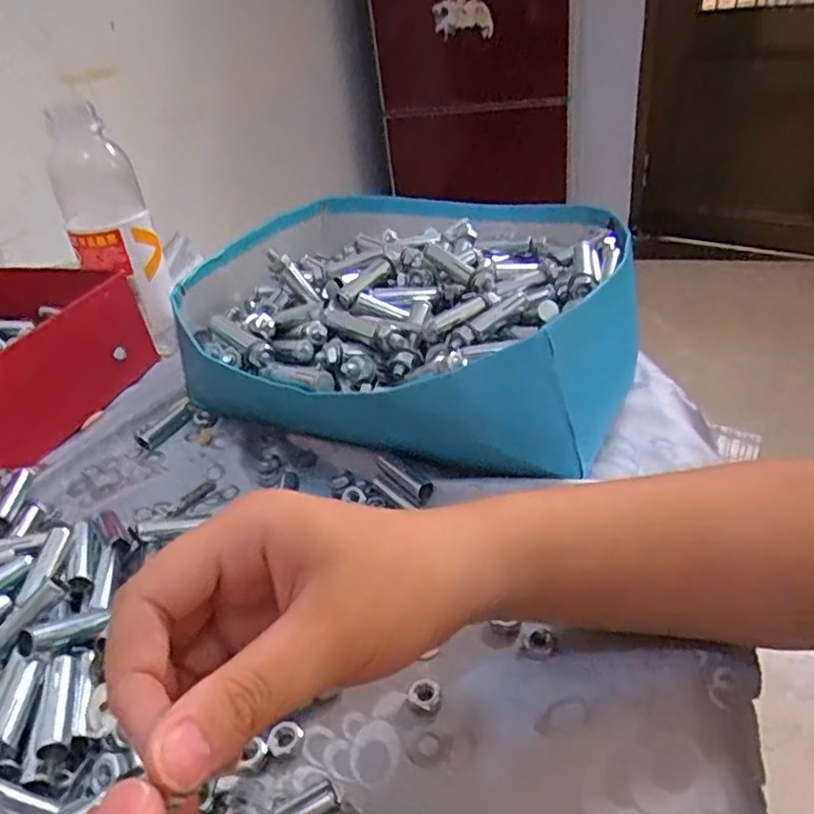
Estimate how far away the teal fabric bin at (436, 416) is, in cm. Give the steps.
Edges: (173, 317), (640, 338)
Actual size ≈ 32.2 cm
Size in the image = √((640 - 173)² + (338 - 317)²) = 467 px
Focal length ≈ 650 px
Depth = focal length × actual size / size in the image = 650 × 32.2 / 467 = 44.8 cm
